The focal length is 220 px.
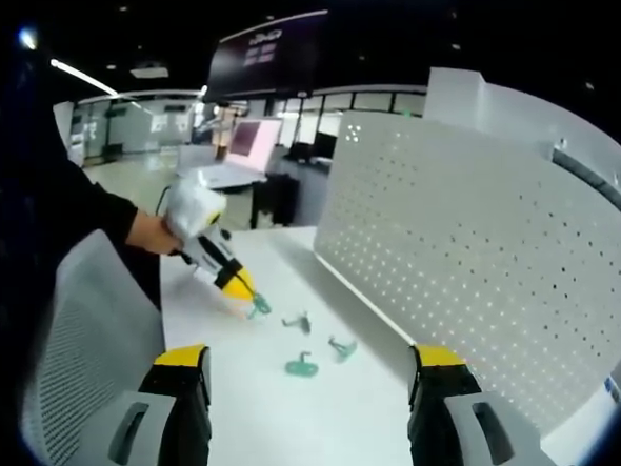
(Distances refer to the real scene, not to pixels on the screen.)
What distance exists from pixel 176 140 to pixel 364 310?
229.05 inches

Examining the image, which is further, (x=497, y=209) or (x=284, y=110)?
(x=284, y=110)

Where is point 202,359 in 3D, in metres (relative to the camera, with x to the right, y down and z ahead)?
(-0.051, 0.059, 0.084)

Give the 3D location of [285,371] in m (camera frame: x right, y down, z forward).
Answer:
(-0.034, 0.190, 0.262)

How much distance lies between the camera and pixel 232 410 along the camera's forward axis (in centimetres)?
18.9

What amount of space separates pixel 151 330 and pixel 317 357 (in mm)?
257

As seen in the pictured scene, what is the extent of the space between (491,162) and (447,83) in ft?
9.416

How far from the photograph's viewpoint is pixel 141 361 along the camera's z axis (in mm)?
196

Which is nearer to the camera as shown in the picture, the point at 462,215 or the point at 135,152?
the point at 462,215

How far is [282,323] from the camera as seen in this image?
1.142ft

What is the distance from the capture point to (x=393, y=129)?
0.353m

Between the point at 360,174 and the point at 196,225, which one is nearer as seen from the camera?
the point at 196,225

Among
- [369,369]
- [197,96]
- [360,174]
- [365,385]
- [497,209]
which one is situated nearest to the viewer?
[497,209]

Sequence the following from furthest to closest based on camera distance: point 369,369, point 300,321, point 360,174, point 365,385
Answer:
1. point 360,174
2. point 300,321
3. point 369,369
4. point 365,385

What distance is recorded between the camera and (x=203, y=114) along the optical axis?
165.13 inches

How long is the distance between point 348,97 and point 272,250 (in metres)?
4.686

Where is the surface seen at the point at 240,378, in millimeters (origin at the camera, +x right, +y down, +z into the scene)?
(-92, 189, 236)

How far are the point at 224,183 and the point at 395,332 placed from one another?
25.63 inches

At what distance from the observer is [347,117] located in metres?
0.441

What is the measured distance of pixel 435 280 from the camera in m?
0.310

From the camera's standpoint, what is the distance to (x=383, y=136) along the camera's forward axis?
0.373 meters

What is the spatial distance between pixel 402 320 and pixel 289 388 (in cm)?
23.7

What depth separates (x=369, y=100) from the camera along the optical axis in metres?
3.698
